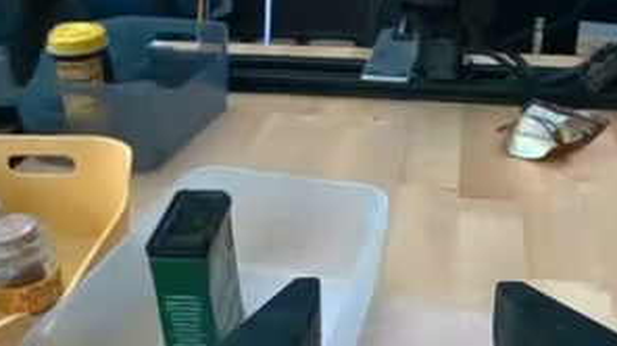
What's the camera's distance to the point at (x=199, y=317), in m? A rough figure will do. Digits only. 0.33
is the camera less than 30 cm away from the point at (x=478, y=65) nope
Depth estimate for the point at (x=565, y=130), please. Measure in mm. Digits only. 597
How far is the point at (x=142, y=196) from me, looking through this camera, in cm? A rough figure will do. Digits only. 55
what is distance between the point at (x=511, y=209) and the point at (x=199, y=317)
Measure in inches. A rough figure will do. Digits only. 11
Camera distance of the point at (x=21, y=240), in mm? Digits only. 385
